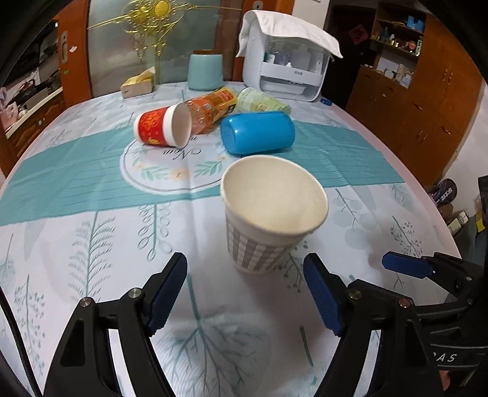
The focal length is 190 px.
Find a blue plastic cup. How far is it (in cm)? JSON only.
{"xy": [260, 131], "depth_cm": 24.8}
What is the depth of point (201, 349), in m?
0.11
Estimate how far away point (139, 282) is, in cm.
14.0
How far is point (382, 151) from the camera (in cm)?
41.6
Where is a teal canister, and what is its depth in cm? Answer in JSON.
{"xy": [206, 76], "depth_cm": 44.8}
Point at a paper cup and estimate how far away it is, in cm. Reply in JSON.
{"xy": [275, 203], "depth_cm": 14.5}
